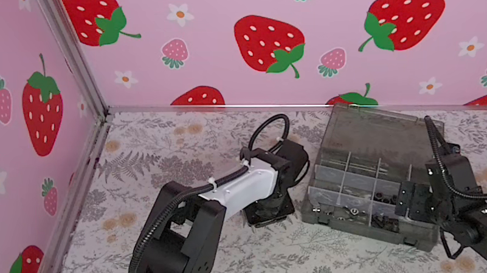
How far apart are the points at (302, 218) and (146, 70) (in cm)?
57.3
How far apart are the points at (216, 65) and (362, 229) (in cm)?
56.5
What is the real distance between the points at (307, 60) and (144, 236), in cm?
71.7
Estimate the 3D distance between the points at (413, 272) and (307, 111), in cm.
51.7
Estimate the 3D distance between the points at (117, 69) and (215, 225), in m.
0.766
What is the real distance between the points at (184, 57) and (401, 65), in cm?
56.6
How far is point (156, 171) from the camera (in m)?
1.103
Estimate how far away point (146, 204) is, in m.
1.046
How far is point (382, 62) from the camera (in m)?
1.164
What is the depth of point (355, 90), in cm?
123.4
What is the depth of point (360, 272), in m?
0.935
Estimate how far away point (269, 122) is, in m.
0.952
